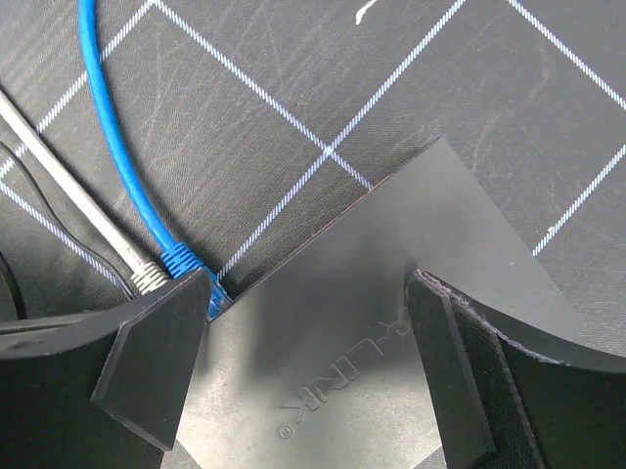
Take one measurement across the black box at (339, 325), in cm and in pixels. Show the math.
True size ≈ 9.3 cm
Edge pixels: (287, 260), (437, 447)
Size in the image = √((437 - 287)² + (447 - 260)²) = 240 px
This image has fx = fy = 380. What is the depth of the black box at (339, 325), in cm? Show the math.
Depth = focal length · true size / size in the image = 380 · 9.3 / 240 = 14.7 cm
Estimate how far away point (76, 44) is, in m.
0.168
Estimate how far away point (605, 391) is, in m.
0.050
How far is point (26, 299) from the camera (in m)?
0.171
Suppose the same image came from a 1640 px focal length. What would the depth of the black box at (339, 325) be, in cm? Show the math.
Depth = focal length · true size / size in the image = 1640 · 9.3 / 240 = 63.6 cm
